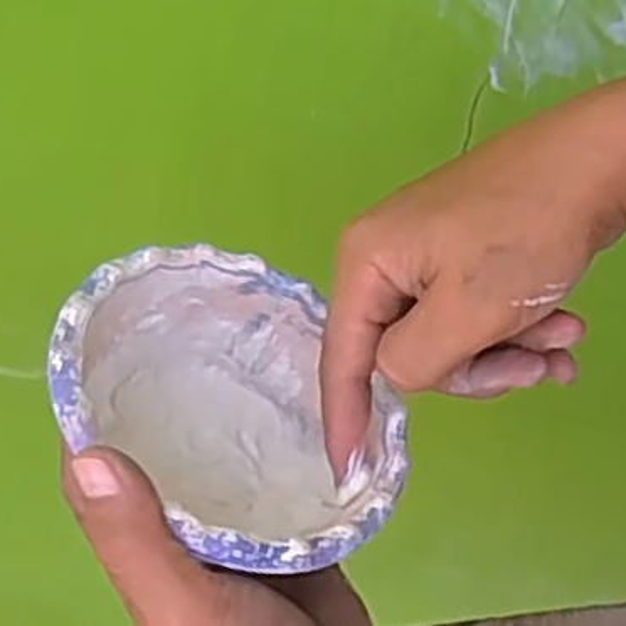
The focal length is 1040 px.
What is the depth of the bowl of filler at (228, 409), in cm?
37.7
